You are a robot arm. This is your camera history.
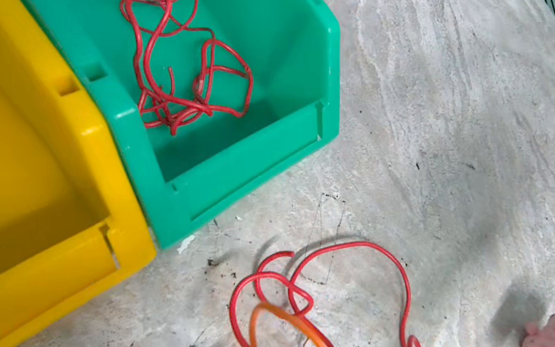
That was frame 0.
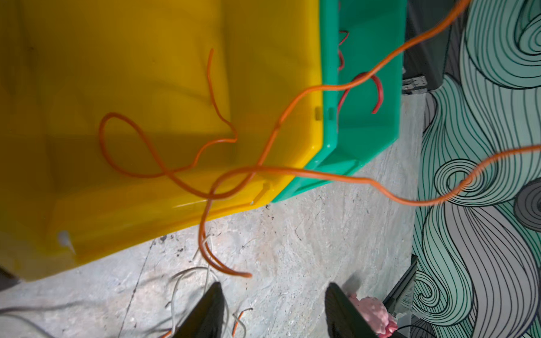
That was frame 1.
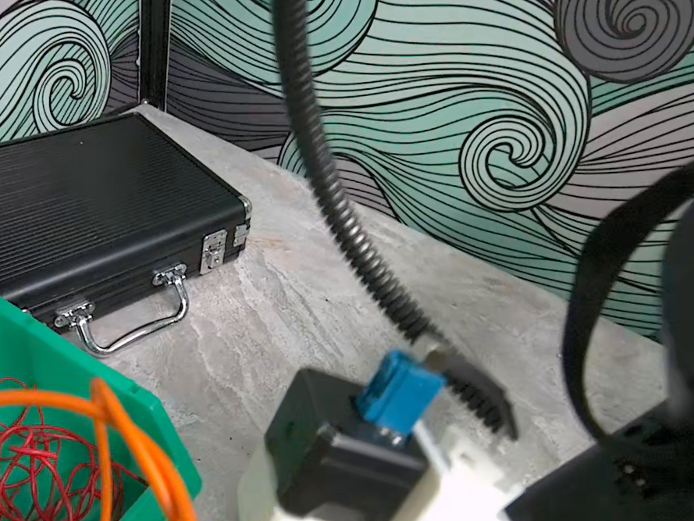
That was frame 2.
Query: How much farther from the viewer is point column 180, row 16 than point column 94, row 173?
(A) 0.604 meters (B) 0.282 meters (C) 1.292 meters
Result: (B) 0.282 meters
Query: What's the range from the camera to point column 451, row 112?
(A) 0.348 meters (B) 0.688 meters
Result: (B) 0.688 meters
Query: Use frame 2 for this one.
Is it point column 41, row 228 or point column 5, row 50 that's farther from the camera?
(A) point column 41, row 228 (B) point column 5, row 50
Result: (B) point column 5, row 50
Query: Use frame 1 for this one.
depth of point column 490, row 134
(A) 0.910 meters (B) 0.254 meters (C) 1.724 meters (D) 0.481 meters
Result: (D) 0.481 meters
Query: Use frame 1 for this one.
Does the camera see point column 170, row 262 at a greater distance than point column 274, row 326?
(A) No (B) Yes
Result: (A) No
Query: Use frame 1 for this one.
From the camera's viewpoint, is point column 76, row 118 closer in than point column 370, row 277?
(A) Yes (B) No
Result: (A) Yes
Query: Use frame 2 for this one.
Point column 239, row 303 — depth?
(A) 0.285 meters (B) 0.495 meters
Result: (B) 0.495 meters
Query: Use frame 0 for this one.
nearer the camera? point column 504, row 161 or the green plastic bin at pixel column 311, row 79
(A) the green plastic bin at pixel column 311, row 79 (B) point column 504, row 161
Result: (A) the green plastic bin at pixel column 311, row 79
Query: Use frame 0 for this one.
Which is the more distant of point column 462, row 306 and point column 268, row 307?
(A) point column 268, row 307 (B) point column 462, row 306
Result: (B) point column 462, row 306
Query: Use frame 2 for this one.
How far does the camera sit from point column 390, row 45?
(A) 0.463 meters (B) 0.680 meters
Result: (B) 0.680 meters
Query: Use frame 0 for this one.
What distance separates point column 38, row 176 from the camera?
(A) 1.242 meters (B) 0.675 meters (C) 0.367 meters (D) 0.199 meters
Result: (D) 0.199 meters
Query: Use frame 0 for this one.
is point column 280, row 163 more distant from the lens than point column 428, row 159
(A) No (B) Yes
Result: (A) No
